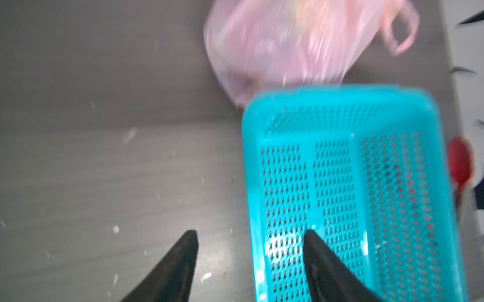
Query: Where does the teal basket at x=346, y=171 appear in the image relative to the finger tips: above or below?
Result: above
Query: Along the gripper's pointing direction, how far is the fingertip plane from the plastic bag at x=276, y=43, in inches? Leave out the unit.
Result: 5.7
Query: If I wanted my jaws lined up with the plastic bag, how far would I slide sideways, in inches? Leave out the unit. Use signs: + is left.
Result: -1.3
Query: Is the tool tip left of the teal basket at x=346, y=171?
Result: yes
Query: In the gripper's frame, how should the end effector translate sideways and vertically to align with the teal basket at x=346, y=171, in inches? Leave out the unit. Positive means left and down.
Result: [-7.2, 3.6]
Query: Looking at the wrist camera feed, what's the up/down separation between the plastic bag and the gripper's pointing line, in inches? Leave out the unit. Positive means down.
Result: -3.8
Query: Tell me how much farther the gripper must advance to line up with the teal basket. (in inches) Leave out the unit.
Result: 7.5
